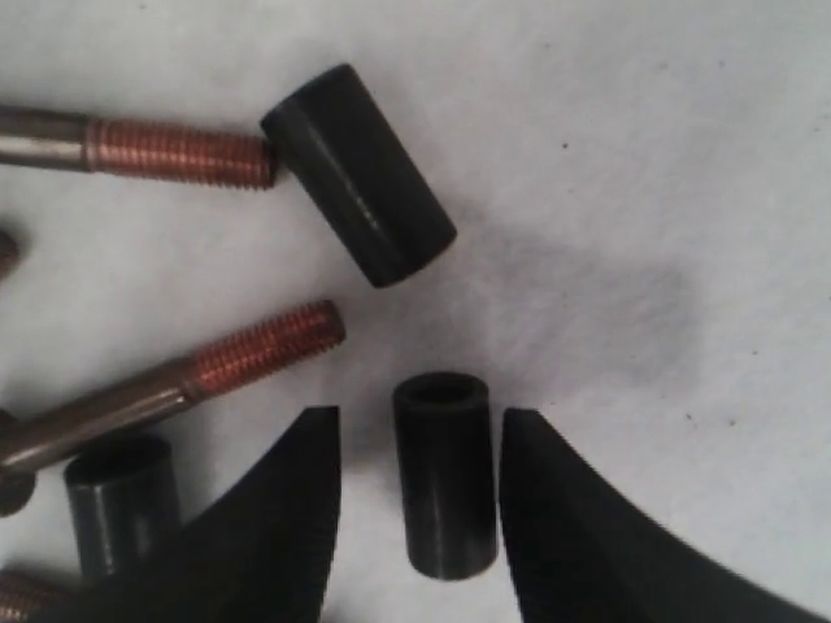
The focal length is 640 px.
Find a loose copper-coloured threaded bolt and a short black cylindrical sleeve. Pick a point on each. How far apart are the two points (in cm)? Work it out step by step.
Loose copper-coloured threaded bolt: pixel (195, 382), depth ≈ 11.2 cm
Short black cylindrical sleeve: pixel (446, 474), depth ≈ 10.9 cm
Gap in the image plane ≈ 4.6 cm
Depth gap = 11.2 - 10.9 = 0.3 cm
Distance = sqrt(gap in the image plane^2 + depth gap^2) = sqrt(4.6^2 + 0.3^2) = 4.6 cm
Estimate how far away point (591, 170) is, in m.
0.115
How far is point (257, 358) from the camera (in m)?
0.112
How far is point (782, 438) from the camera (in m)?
0.125
